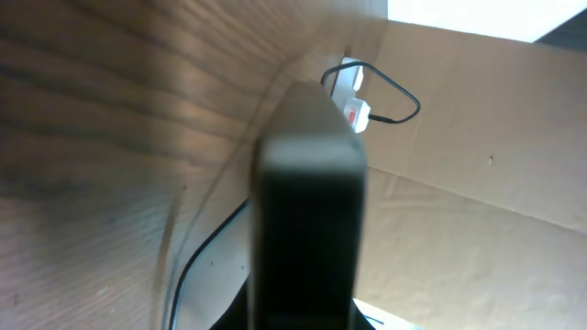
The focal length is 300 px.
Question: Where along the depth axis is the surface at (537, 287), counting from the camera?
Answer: 29.7 in.

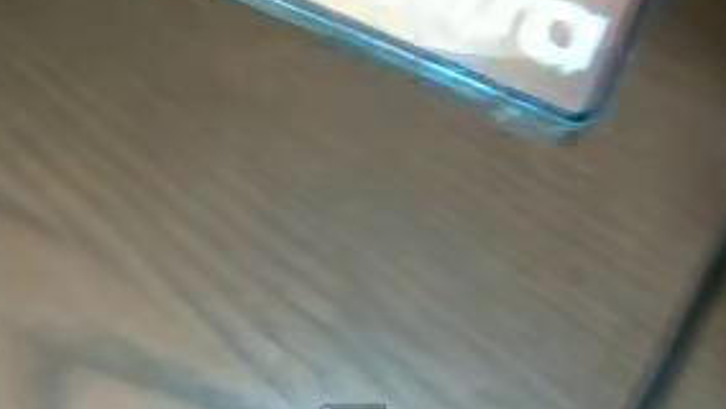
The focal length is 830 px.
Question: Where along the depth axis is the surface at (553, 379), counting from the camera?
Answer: 8.4 in.

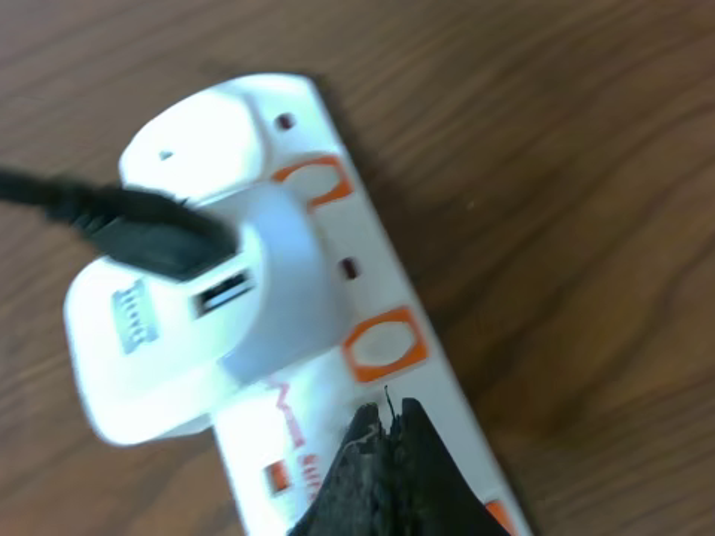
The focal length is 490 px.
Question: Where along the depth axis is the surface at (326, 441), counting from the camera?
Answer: 4.9 in.

